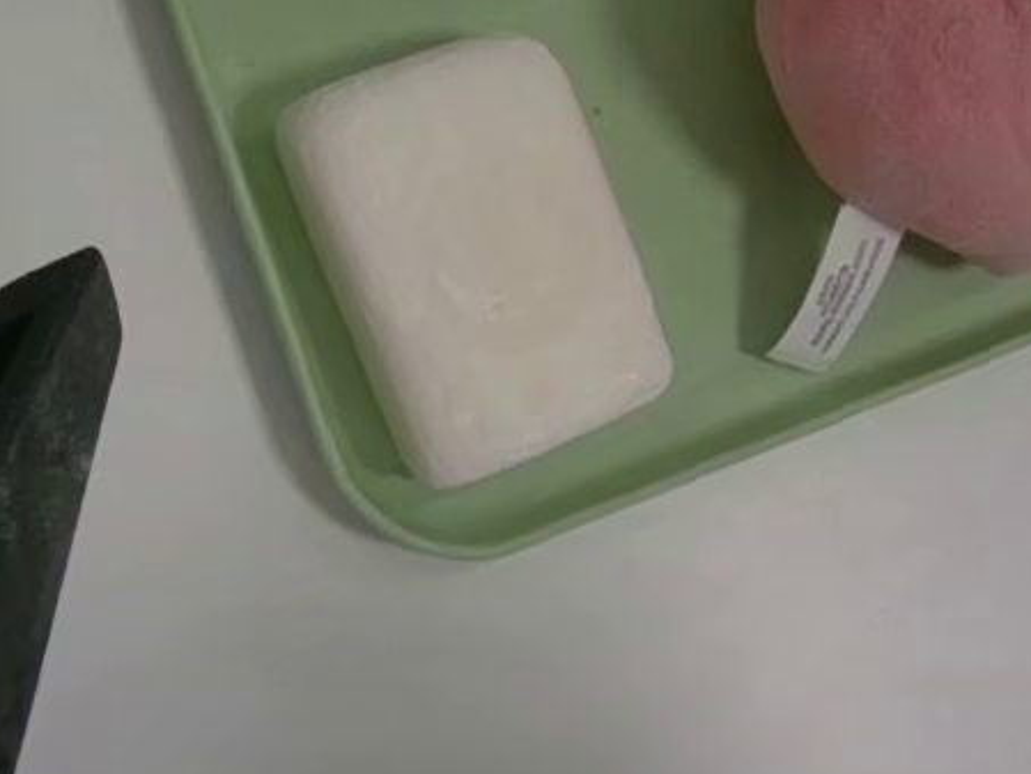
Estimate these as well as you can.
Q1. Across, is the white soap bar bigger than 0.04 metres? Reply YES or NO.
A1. YES

